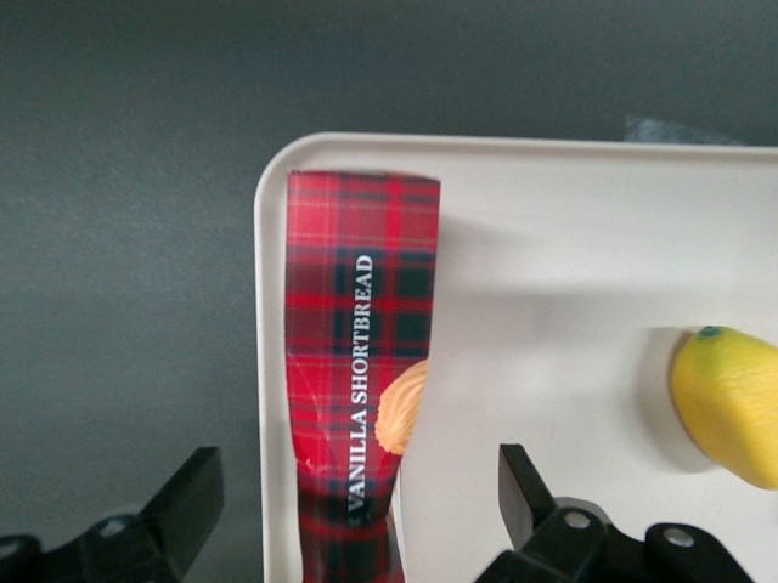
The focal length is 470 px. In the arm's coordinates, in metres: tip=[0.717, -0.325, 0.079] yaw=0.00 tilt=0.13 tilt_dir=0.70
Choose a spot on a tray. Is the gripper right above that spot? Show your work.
Tray: pixel (581, 252)
Where the gripper would land: (357, 448)
Gap right in the picture ≈ 0.114 m
Gap up in the picture ≈ 0.068 m
Picture right, in the arm's axes = (cos(yaw), sin(yaw)) = (cos(0.00), sin(0.00)) = (1.000, 0.000)
Picture up, in the arm's axes = (-sin(yaw), cos(yaw)) = (0.000, 1.000)
Move = gap right × picture right + gap up × picture up = 0.114 × (1.000, 0.000) + 0.068 × (0.000, 1.000) = (0.114, 0.068) m
Target = tip + move = (0.717, -0.325) + (0.114, 0.068) = (0.831, -0.257) m
Length of the move = √(0.114² + 0.068²) = 0.133 m
Lined up (within 0.02 m)? 0.133 ≥ 0.02, so no
